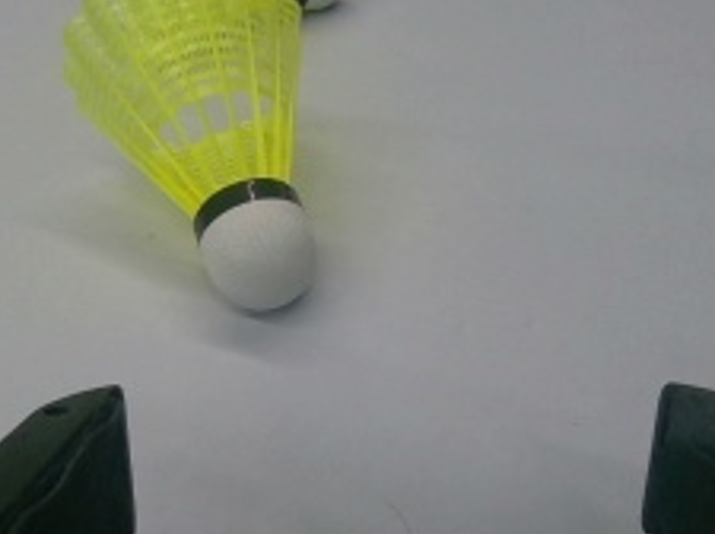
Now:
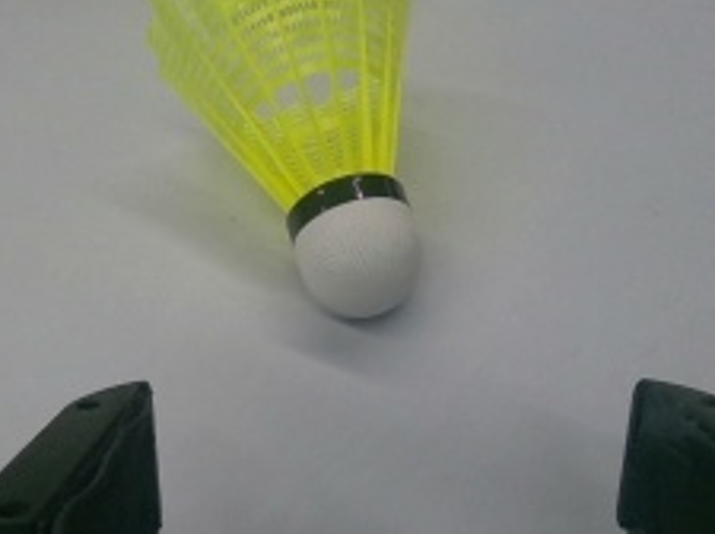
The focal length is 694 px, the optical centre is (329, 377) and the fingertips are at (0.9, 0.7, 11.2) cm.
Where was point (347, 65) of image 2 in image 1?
[240, 87]
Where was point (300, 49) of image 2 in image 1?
[196, 74]
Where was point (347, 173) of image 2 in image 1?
[243, 178]
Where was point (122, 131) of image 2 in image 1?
[48, 167]
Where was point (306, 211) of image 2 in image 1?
[208, 214]
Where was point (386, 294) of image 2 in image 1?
[286, 285]
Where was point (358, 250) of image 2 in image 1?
[256, 245]
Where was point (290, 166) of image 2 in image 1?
[193, 177]
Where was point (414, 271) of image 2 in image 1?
[312, 267]
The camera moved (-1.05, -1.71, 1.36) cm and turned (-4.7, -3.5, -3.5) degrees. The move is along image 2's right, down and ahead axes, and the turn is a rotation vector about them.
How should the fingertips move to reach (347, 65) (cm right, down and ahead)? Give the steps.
Same point in image 1: (240, 87)
Lens distortion: small
With the camera's turn undone = (240, 87) rotated by (4.7, 3.5, 3.5) degrees = (300, 16)
Disparity in y = 16 - 65 = -49 px
Pixels from centre = 16 - 377 = -361 px
Depth = (focal length * move down - pixels from centre * move ahead) / disparity = (694 * (-1.71) - (-361) * 1.36) / (-49) = (-1186.74 - (-490.96)) / (-49) = -695.78 / (-49) = 14.2 cm
Right of the camera = (x - centre x) * depth / focal length = (347 - 329) * 14.2 / 694 = 0.4 cm
Down from the camera = (y - centre y) * depth / focal length = (65 - 377) * 14.2 / 694 = -6.4 cm
From the fingertips = (right, down, depth) - fingertips = (0.4, -6.4, 14.2) - (0.9, 0.7, 11.2) = (-0.5, -7.1, 3.0) cm
Between the fingers? no
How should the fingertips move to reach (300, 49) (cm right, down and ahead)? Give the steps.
Same point in image 1: (196, 74)
Lens distortion: small
With the camera's turn undone = (196, 74) rotated by (4.7, 3.5, 3.5) degrees = (256, 0)
Disparity in y = 0 - 49 = -49 px
Pixels from centre = 0 - 377 = -377 px
Depth = (focal length * move down - pixels from centre * move ahead) / disparity = (694 * (-1.71) - (-377) * 1.36) / (-49) = (-1186.74 - (-512.72)) / (-49) = -674.02 / (-49) = 13.8 cm
Right of the camera = (x - centre x) * depth / focal length = (300 - 329) * 13.8 / 694 = -0.6 cm
Down from the camera = (y - centre y) * depth / focal length = (49 - 377) * 13.8 / 694 = -6.5 cm
From the fingertips = (right, down, depth) - fingertips = (-0.6, -6.5, 13.8) - (0.9, 0.7, 11.2) = (-1.5, -7.2, 2.6) cm
Between the fingers? no
